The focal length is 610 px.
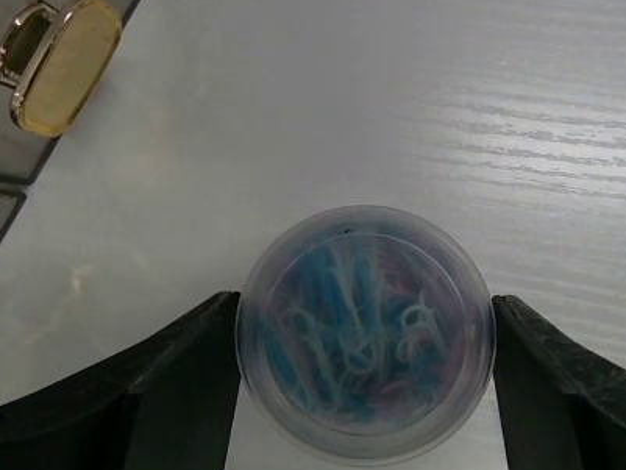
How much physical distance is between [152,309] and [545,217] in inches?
4.96

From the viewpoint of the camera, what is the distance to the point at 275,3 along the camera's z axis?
19.6 cm

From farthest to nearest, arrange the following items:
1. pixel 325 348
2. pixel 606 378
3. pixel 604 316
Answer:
pixel 604 316 → pixel 325 348 → pixel 606 378

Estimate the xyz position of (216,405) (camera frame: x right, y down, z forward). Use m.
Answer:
(-0.019, 0.034, 0.127)

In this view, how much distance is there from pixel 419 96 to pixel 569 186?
54 mm

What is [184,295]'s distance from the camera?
0.647 feet

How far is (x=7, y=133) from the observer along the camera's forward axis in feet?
0.589

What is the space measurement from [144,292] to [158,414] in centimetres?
10.6

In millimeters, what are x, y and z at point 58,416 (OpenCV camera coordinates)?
(-32, 23, 81)

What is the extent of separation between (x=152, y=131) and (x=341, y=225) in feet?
0.282

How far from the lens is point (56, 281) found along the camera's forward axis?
0.203 meters

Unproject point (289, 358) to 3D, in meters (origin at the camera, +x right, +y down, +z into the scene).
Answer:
(-0.005, 0.028, 0.140)

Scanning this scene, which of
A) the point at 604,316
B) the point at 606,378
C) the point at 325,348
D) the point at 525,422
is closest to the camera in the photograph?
the point at 606,378

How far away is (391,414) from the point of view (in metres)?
0.137

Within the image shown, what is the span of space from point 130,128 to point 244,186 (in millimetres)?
41

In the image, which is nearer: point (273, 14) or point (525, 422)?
point (525, 422)

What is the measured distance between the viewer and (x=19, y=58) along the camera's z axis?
0.163 m

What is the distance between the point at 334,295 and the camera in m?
0.139

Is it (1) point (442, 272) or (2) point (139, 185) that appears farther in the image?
(2) point (139, 185)

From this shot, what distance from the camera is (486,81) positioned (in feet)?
0.609

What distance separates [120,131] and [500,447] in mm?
154

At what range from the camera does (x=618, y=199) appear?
17.9 centimetres

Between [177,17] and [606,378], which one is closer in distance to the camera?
[606,378]
